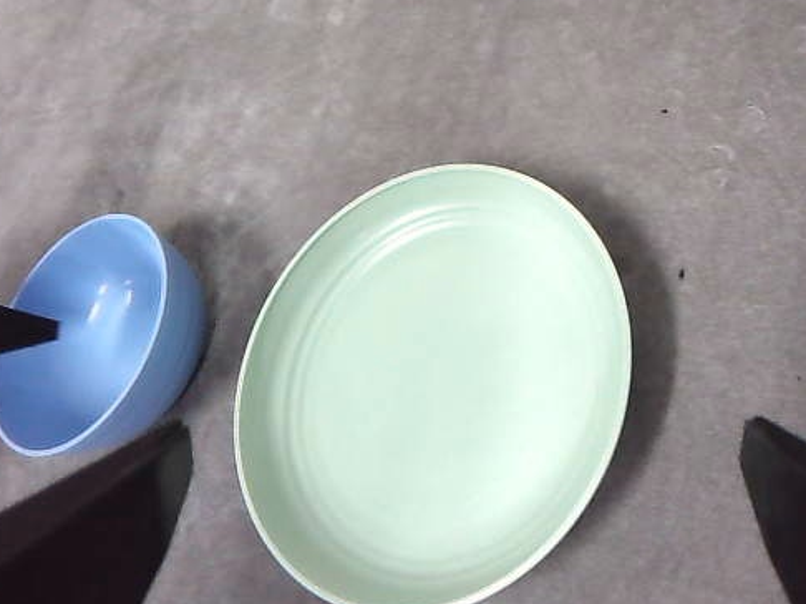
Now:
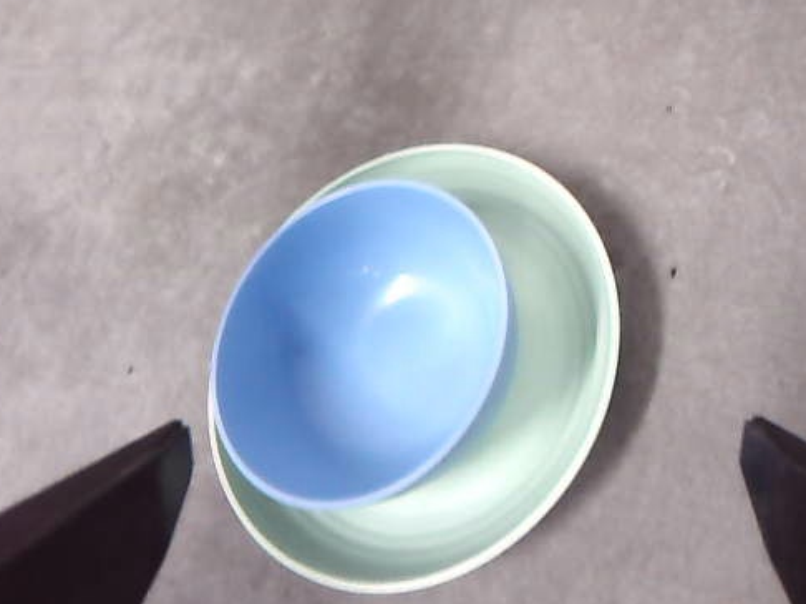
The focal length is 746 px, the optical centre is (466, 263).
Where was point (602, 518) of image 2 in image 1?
[630, 527]
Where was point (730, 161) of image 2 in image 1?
[729, 158]
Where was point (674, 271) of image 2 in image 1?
[682, 273]
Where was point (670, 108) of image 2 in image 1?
[666, 110]
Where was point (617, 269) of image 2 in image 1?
[625, 276]
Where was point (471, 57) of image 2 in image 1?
[466, 76]
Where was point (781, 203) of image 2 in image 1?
[784, 196]
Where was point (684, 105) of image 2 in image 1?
[679, 105]
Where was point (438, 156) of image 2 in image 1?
[439, 178]
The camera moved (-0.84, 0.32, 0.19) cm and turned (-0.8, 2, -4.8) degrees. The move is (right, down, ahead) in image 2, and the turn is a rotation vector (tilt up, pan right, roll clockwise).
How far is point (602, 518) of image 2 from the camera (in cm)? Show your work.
Match in image 1: (630, 527)
Lens distortion: small
Without the rotation = (630, 527) rotated by (0.8, -2, 4.8) degrees = (580, 525)
Shift in x = 580 - 602 = -22 px
Pixels from centre = 580 - 466 = 114 px
Depth = (focal length · move right - pixels from centre · move ahead) / shift = (746 · (-0.84) - 114 · 0.19) / (-22) = (-626.64 - 21.66) / (-22) = -648.3 / (-22) = 29.5 cm
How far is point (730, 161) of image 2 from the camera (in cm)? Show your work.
Match in image 1: (729, 158)
Lens distortion: small
Without the rotation = (729, 158) rotated by (0.8, -2, 4.8) degrees = (709, 170)
Shift in x = 709 - 730 = -21 px
Pixels from centre = 709 - 466 = 243 px
Depth = (focal length · move right - pixels from centre · move ahead) / shift = (746 · (-0.84) - 243 · 0.19) / (-21) = (-626.64 - 46.17) / (-21) = -672.81 / (-21) = 32.0 cm
